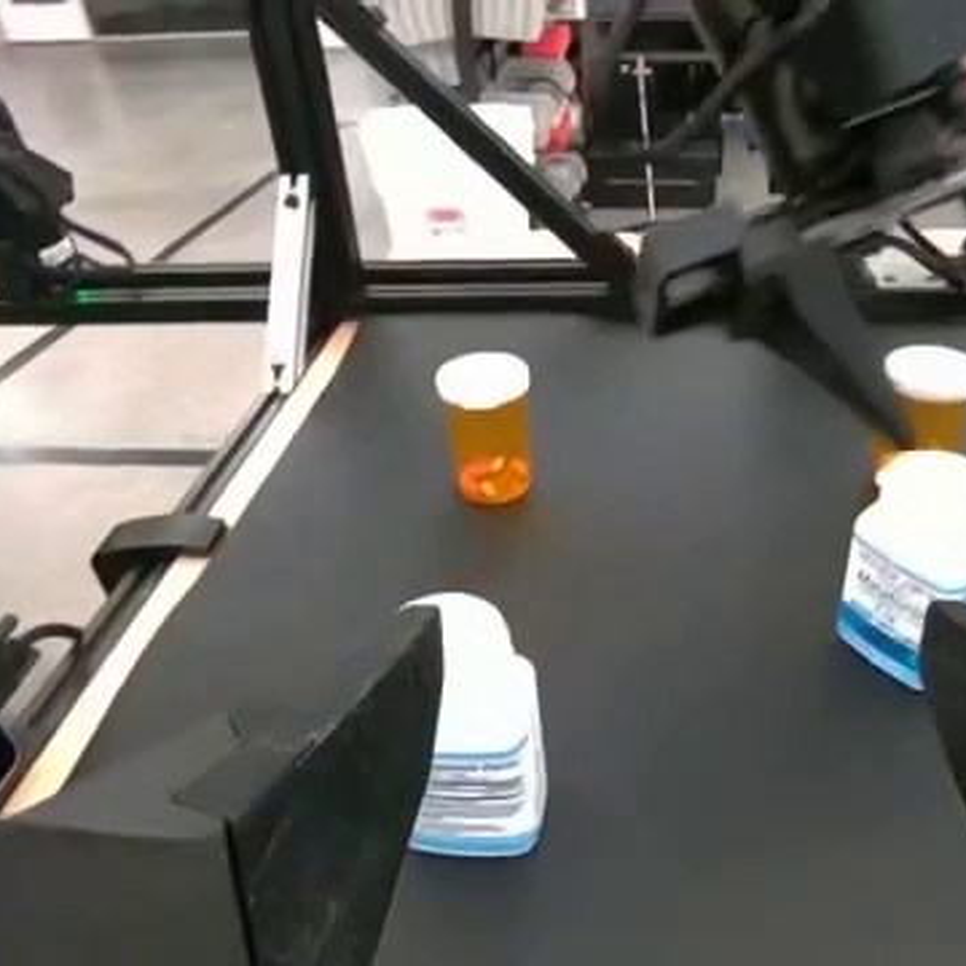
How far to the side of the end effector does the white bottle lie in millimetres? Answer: Right 107 mm.
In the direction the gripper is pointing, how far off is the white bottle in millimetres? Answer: 185 mm.
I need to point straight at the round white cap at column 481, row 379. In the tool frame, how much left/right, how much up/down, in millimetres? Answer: Left 67 mm and down 44 mm.
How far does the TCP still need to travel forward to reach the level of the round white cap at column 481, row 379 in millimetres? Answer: 319 mm.
